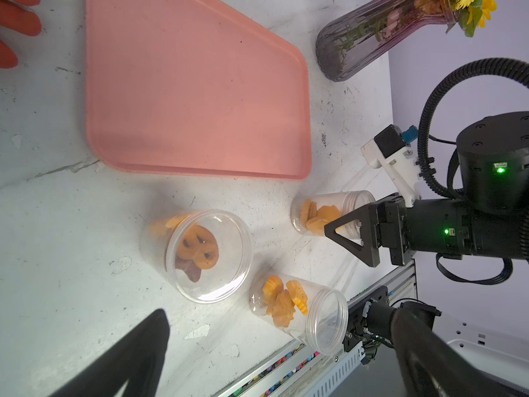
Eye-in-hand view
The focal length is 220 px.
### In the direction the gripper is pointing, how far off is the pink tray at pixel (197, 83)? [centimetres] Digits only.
25.0

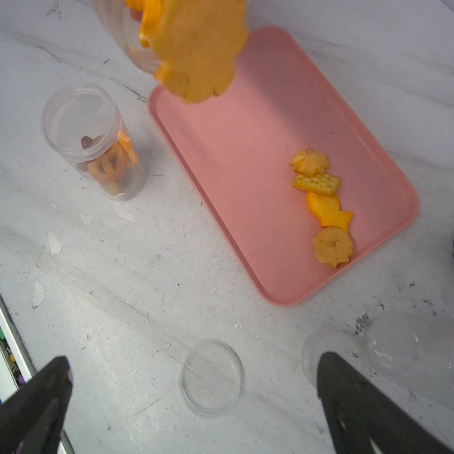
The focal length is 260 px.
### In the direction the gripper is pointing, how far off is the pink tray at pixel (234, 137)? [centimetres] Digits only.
28.6

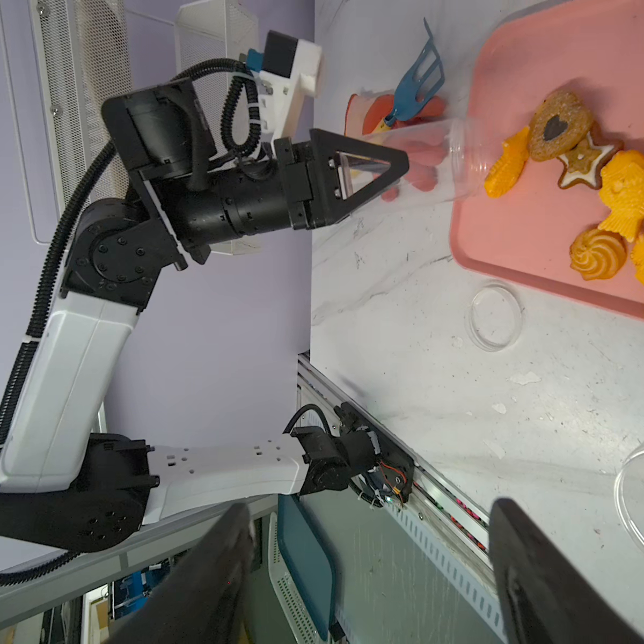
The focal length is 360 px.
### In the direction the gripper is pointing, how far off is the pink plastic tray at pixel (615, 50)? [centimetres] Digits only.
27.5

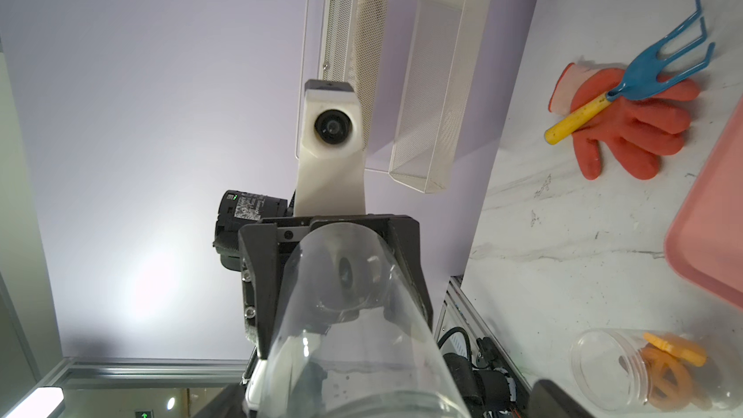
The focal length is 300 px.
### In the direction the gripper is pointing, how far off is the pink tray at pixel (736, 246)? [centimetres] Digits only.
17.3

